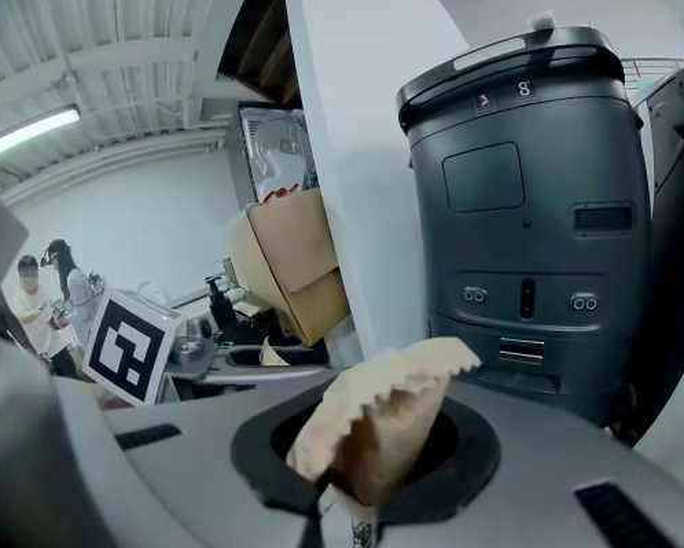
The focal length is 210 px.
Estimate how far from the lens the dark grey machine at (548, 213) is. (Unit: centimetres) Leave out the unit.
24.9
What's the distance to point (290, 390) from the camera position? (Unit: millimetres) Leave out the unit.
79
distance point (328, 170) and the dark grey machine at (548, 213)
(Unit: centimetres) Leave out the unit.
52.7
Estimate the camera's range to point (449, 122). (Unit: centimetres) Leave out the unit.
32.7
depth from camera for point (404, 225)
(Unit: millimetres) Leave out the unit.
695
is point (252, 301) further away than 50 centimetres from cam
yes
